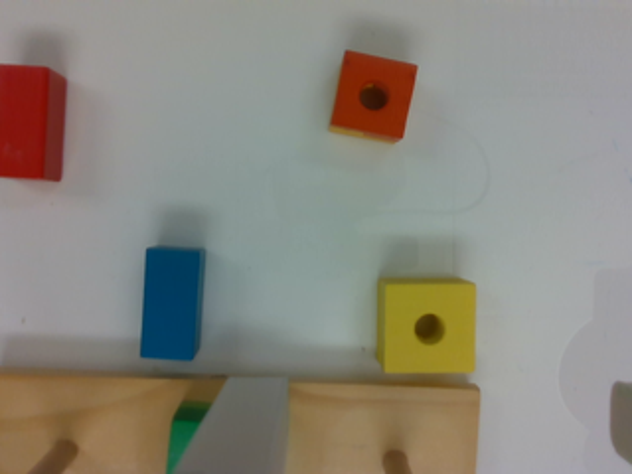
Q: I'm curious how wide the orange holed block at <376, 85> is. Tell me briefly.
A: 39 mm wide.
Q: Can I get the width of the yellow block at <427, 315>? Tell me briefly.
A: 53 mm wide.
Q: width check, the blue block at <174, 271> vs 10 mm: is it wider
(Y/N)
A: Y.
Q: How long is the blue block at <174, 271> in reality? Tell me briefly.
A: Approximately 60 mm.
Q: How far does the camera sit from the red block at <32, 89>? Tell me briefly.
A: Around 323 mm.
